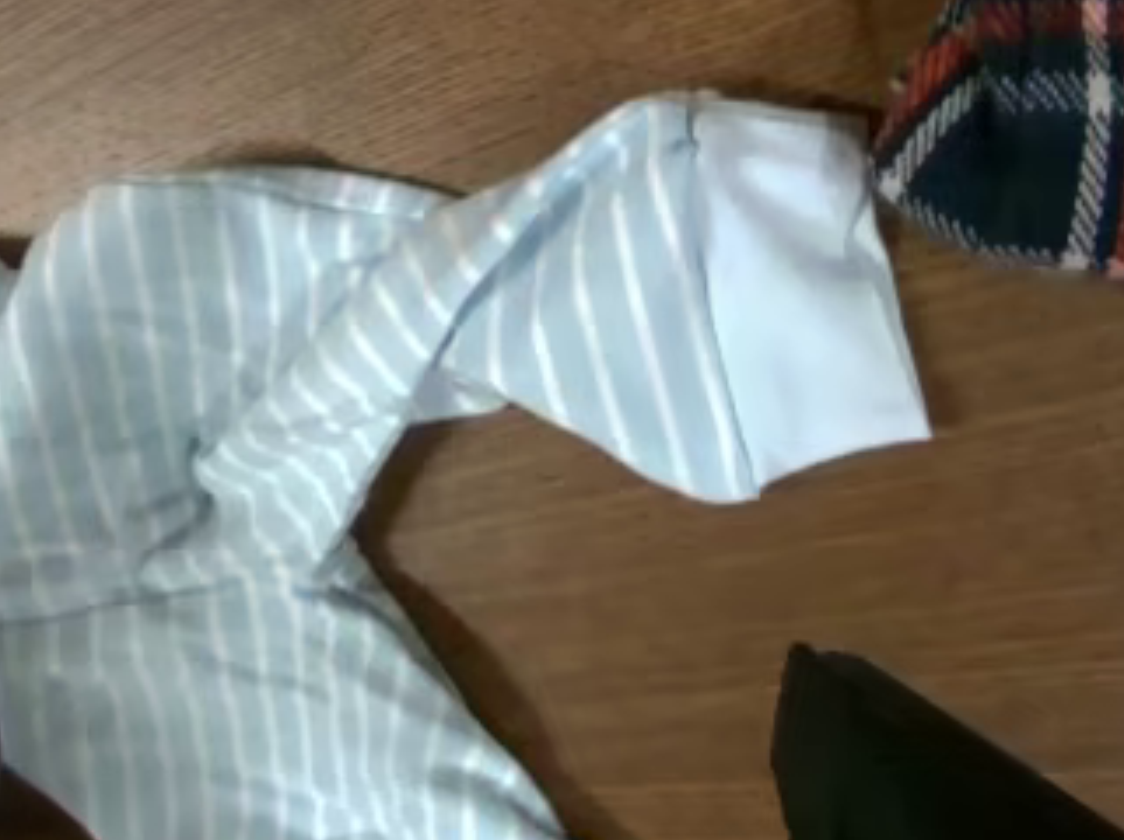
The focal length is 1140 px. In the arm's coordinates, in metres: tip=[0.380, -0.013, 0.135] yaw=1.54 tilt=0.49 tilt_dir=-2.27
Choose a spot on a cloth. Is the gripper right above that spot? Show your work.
Cloth: pixel (250, 316)
Where the gripper would land: (680, 382)
Gap right in the picture ~ -0.099 m
Gap up in the picture ~ 0.004 m
Picture right, in the arm's axes = (cos(yaw), sin(yaw)) = (cos(1.54), sin(1.54)) = (0.031, 1.000)
Picture up, in the arm's axes = (-sin(yaw), cos(yaw)) = (-1.000, 0.031)
Move = gap right * picture right + gap up * picture up = -0.099 * (0.031, 1.000) + 0.004 * (-1.000, 0.031) = (-0.007, -0.099) m
Goal = tip + move = (0.380, -0.013) + (-0.007, -0.099) = (0.373, -0.112) m
Length of the move = sqrt((-0.007)**2 + (-0.099)**2) = 0.099 m
Lined up (within 0.02 m)? 0.099 >= 0.02, so no
